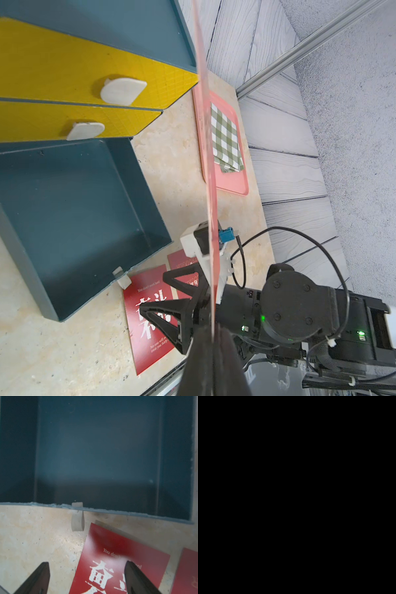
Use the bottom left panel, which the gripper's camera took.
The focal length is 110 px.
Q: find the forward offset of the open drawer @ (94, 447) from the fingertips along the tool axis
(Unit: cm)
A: 10.2
